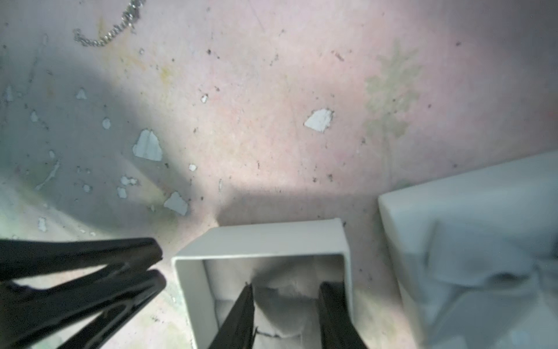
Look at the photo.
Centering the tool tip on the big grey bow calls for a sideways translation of 70 mm to the right.
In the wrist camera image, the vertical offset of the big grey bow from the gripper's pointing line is 33 mm up.
